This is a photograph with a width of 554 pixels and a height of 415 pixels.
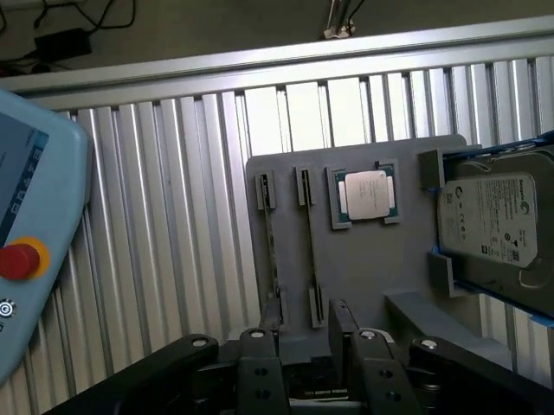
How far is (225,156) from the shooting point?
327 mm

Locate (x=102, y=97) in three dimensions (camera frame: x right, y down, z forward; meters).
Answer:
(-0.166, -0.109, 0.323)

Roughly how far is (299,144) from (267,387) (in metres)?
0.268

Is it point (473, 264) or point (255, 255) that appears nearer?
point (473, 264)

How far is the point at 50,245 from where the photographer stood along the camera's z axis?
29.3 cm

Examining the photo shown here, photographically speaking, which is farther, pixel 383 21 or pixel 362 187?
pixel 383 21

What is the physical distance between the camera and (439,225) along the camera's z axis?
0.311m

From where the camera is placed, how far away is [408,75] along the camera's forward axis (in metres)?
0.325

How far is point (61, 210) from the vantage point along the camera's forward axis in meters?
0.292

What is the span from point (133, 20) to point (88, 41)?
6.68 inches

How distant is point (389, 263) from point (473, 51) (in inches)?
8.57

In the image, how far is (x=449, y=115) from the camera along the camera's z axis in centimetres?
32.9

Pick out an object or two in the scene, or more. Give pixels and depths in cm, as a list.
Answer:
- processor chip [368,195]: 30.5 cm
- ram [272,255]: 31.6 cm
- red button [20,259]: 27.4 cm
- slatted table [173,215]: 33.0 cm
- tray [371,277]: 32.2 cm
- silver hard drive [493,220]: 23.4 cm

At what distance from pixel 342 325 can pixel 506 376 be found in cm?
5.0

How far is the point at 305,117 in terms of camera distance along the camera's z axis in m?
0.324

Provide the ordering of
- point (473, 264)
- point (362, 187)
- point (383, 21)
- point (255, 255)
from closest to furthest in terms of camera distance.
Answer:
point (473, 264)
point (362, 187)
point (255, 255)
point (383, 21)

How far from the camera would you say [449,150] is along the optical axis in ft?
0.921

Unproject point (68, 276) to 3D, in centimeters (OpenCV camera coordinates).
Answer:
(-20.3, 6.4, 33.1)
